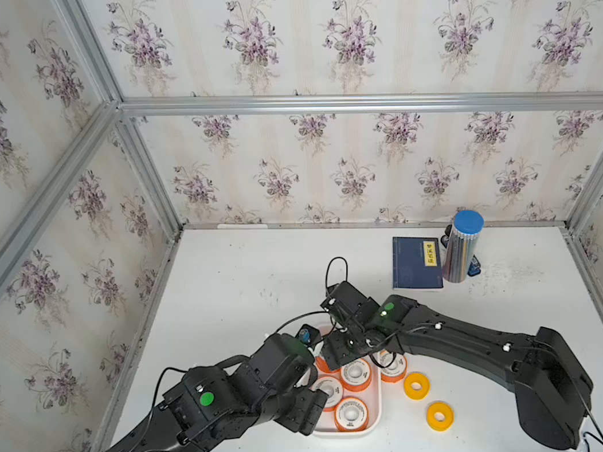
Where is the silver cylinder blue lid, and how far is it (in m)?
(462, 251), 1.009 m
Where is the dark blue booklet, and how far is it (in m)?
(416, 260), 1.140 m
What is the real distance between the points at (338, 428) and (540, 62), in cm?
90.6
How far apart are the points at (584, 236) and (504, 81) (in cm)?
55.3
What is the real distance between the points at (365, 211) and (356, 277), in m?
0.231
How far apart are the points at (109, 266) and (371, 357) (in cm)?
65.6
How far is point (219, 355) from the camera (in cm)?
53.7
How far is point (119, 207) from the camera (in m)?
1.009
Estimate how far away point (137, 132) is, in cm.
101.8
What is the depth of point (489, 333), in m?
0.551
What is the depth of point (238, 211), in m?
1.232
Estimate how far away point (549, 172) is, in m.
1.152
